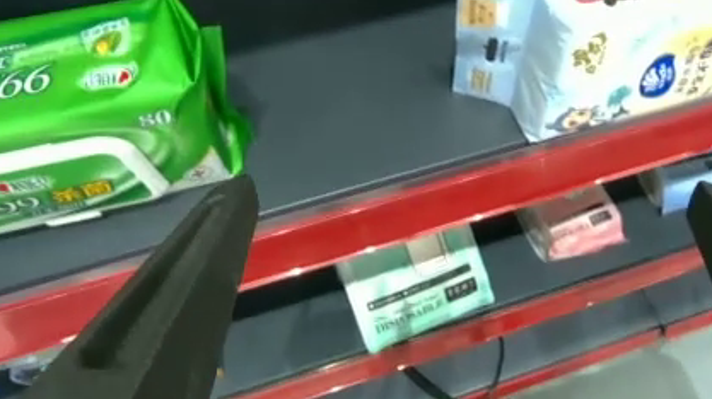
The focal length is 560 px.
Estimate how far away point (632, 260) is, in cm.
80.7
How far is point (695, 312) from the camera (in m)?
1.204
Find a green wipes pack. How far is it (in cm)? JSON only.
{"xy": [43, 121], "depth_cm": 26.0}
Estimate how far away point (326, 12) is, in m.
0.432
